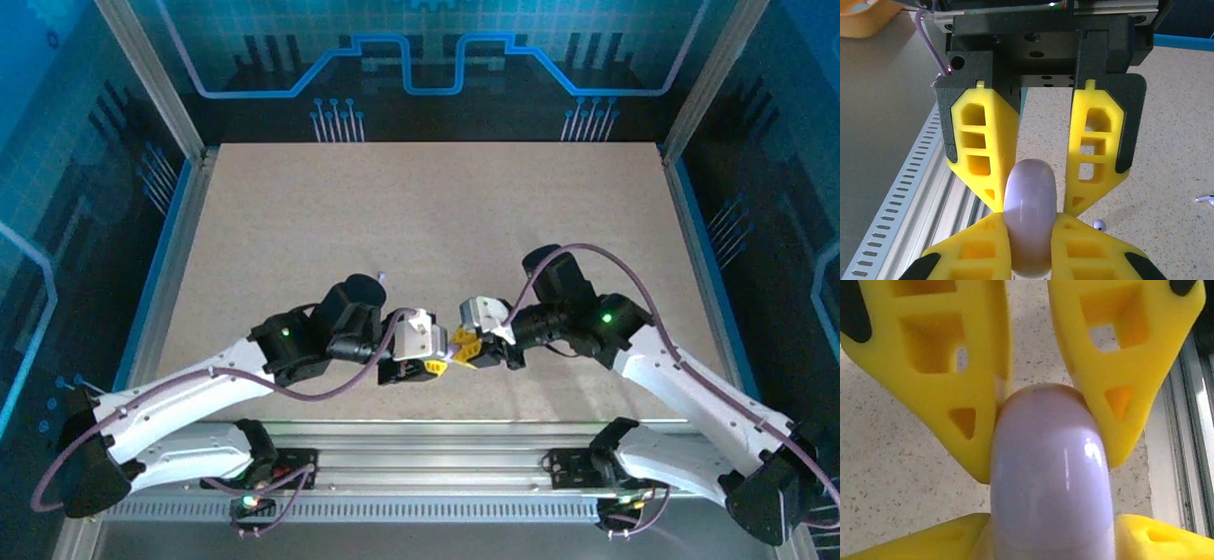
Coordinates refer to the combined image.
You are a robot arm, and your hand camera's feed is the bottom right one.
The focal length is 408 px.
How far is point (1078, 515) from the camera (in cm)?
6.3
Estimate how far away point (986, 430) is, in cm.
7.2
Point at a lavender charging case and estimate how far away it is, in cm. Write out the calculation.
Position in the image: (1052, 512)
Endpoints: (990, 512), (1112, 508)
Apparent size = sqrt((1112 - 990)^2 + (512 - 508)^2) = 122 px
Real size ≈ 2.0 cm
Depth = focal length * real size / apparent size = 408 * 2.0 / 122 = 6.7 cm
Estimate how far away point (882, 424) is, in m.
0.356
